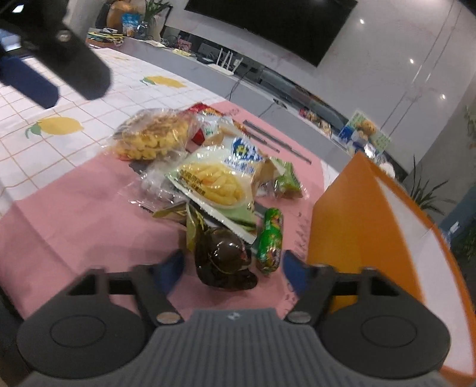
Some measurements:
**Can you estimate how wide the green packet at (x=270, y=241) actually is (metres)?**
0.022

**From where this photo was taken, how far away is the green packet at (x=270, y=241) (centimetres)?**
19.8

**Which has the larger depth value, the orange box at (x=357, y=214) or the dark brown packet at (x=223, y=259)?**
orange box

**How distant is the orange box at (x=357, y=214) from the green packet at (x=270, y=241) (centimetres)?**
8.5

